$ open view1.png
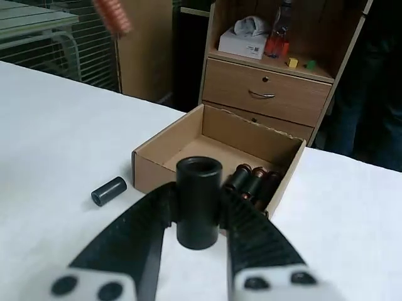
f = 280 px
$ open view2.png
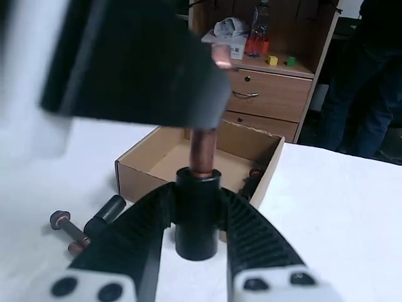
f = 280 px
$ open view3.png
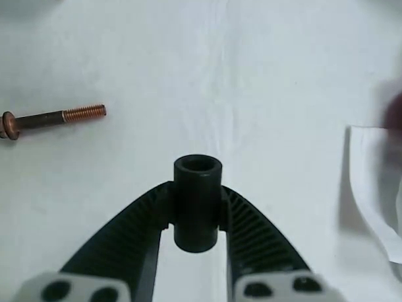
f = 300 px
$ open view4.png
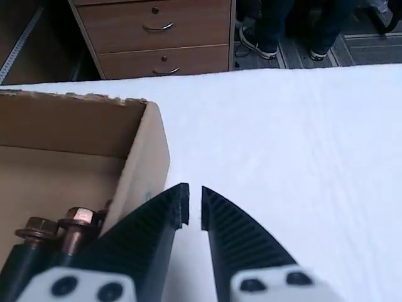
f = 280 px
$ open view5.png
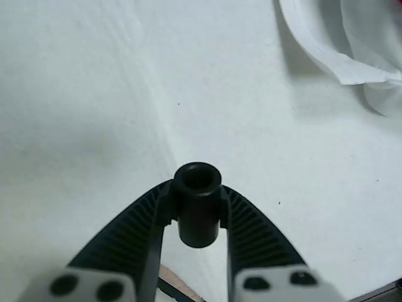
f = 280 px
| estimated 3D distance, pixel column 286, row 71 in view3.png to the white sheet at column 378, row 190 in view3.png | 124 millimetres. |
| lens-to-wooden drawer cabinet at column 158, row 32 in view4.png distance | 988 millimetres. |
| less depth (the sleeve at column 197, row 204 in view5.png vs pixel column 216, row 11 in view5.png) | The sleeve at column 197, row 204 in view5.png. |
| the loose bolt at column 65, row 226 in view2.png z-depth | 271 millimetres. |
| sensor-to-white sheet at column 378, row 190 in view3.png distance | 244 millimetres. |
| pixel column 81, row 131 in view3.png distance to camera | 226 millimetres. |
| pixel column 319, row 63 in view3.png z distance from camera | 244 millimetres. |
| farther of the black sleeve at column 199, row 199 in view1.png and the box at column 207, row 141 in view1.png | The box. |
